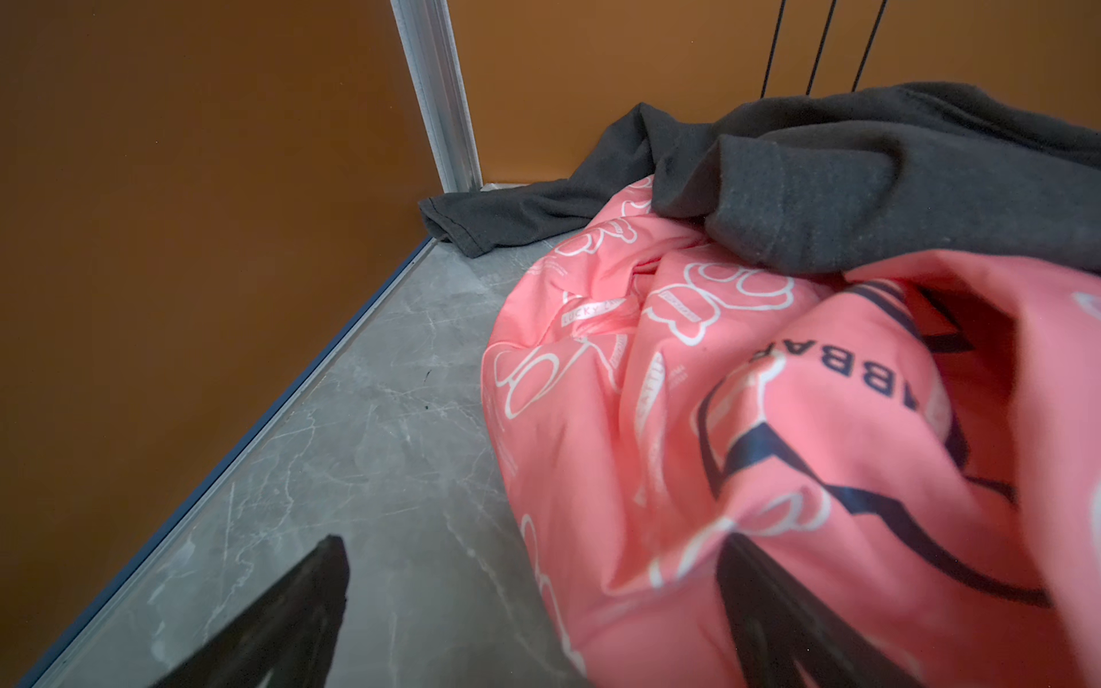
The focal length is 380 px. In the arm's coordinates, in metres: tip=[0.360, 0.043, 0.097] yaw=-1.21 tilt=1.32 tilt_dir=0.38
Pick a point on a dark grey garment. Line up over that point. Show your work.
Dark grey garment: at (864, 178)
Going straight down, the gripper lands at: (560, 652)
Error right in the image ≈ 0.118 m
Error up in the image ≈ 0.094 m
Image right, in the arm's axes = (cos(yaw), sin(yaw)) = (cos(-1.21), sin(-1.21)) = (0.353, -0.936)
Image up, in the arm's axes = (-sin(yaw), cos(yaw)) = (0.936, 0.353)
Move = error right × image right + error up × image up = 0.118 × (0.353, -0.936) + 0.094 × (0.936, 0.353) = (0.130, -0.077) m
Goal = tip + move = (0.360, 0.043) + (0.130, -0.077) = (0.490, -0.034) m
Distance to move = √(0.130² + (-0.077)²) = 0.151 m
Lined up before moving (within 0.02 m)? 0.151 ≥ 0.02, so no
